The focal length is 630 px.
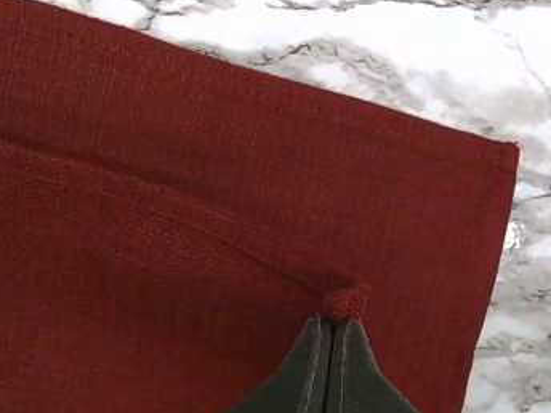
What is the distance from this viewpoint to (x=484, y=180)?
0.22m

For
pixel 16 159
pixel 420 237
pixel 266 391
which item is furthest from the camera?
pixel 420 237

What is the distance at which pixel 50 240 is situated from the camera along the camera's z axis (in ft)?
0.64

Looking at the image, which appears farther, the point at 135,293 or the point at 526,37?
the point at 526,37

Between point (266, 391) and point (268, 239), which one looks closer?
point (266, 391)

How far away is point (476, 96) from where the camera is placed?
21.8 centimetres

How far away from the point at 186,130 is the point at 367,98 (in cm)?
6.0

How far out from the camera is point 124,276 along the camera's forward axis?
0.20 m

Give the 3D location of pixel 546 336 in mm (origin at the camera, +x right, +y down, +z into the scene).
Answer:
(106, 51, 230)

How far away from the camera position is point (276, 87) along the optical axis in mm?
204

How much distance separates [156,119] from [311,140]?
0.05 m

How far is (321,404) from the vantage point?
0.09 metres

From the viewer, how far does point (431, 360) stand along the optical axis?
8.66 inches

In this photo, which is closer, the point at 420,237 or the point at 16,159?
the point at 16,159

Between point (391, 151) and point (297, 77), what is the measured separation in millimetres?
40

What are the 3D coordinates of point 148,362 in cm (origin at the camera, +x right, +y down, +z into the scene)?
(-3.9, 4.9, 20.1)

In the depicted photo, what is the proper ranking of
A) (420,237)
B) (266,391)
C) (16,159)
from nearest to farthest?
(266,391), (16,159), (420,237)

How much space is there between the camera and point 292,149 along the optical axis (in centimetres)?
20.6

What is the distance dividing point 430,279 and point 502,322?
0.04 meters

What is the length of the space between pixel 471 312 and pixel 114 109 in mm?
139

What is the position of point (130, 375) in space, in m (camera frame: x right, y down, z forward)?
(-0.045, 0.053, 0.200)

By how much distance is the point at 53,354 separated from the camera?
0.20m
